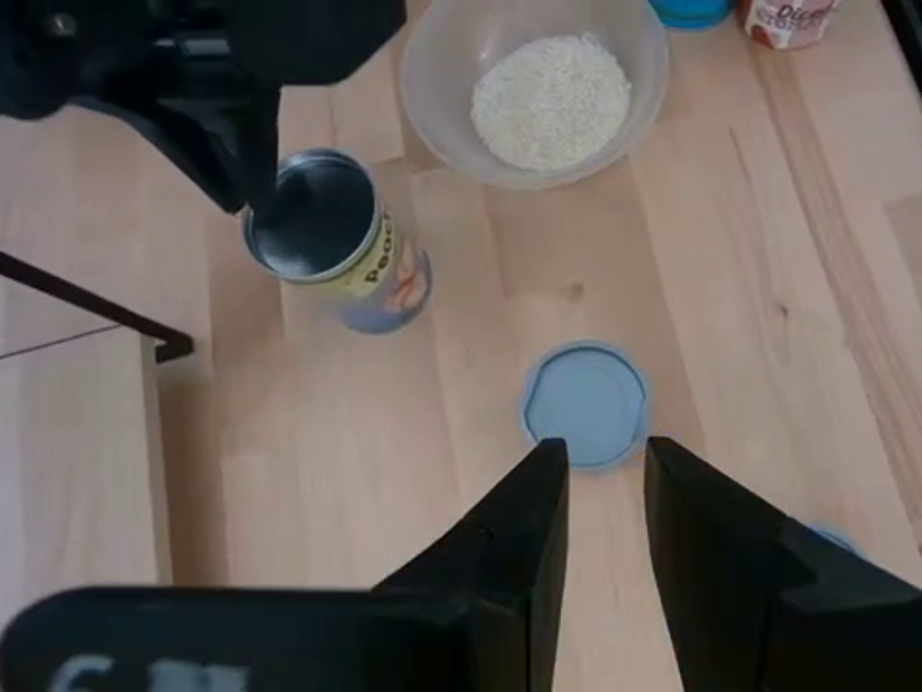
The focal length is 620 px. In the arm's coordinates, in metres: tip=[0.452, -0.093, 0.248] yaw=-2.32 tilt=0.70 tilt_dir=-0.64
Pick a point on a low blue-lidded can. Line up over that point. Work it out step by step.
Low blue-lidded can: at (329, 241)
Going straight down, the gripper lands at: (604, 538)
Error right in the picture: about -0.127 m
Error up in the picture: about 0.131 m
Picture right, in the arm's axes = (cos(yaw), sin(yaw)) = (cos(-2.32), sin(-2.32)) = (-0.681, -0.732)
Picture up, in the arm's axes = (-sin(yaw), cos(yaw)) = (0.732, -0.681)
Move = error right * picture right + error up * picture up = -0.127 * (-0.681, -0.732) + 0.131 * (0.732, -0.681) = (0.182, 0.004) m
Target = tip + move = (0.452, -0.093) + (0.182, 0.004) = (0.634, -0.089) m
Length of the move = sqrt(0.182^2 + 0.004^2) = 0.182 m
Lined up before moving (within 0.02 m)? 0.182 >= 0.02, so no
